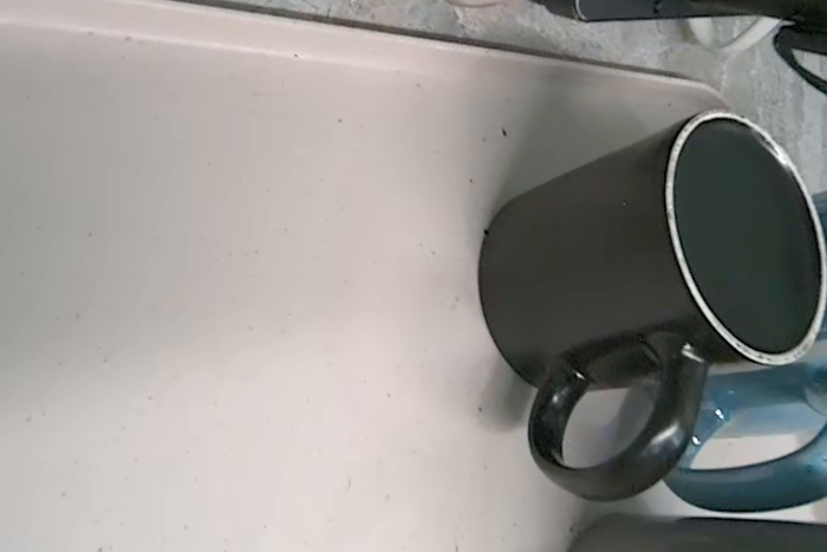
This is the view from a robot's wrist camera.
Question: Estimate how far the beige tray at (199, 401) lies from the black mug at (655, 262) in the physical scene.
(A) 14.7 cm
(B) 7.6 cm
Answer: A

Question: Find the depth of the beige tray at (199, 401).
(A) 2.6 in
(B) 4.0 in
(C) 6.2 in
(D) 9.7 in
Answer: D

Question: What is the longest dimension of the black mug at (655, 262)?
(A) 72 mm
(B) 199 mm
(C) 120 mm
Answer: C

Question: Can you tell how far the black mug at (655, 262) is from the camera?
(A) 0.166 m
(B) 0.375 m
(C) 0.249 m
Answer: C

